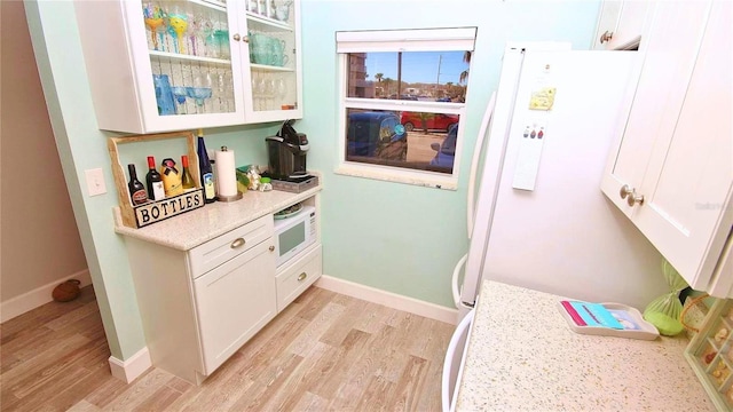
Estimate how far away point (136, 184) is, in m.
1.59
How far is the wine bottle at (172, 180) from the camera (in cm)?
174.2
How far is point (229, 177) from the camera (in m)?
1.98
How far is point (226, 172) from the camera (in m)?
1.95
